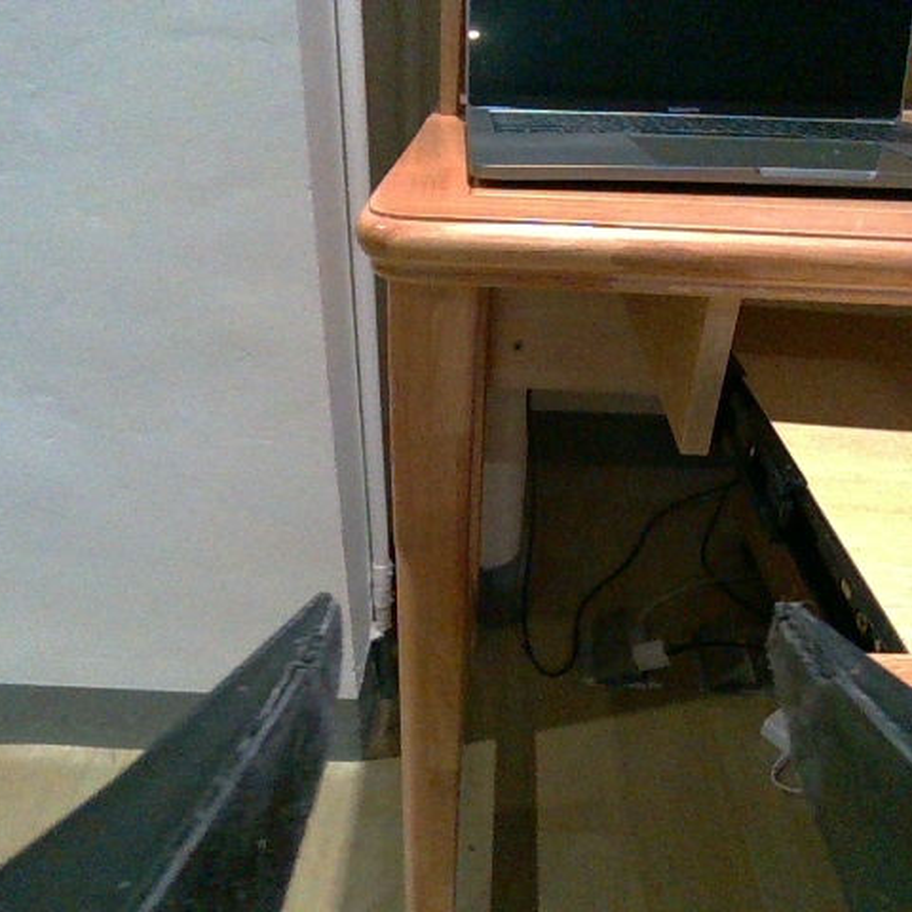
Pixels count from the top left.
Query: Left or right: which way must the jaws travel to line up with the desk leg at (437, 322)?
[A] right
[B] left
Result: B
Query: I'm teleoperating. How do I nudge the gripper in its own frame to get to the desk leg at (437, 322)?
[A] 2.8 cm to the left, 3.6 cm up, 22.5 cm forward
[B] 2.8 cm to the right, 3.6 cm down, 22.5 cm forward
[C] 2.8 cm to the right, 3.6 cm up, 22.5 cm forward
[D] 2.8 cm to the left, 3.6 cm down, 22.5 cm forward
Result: D
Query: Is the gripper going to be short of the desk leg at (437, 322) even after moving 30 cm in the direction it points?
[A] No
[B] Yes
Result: A
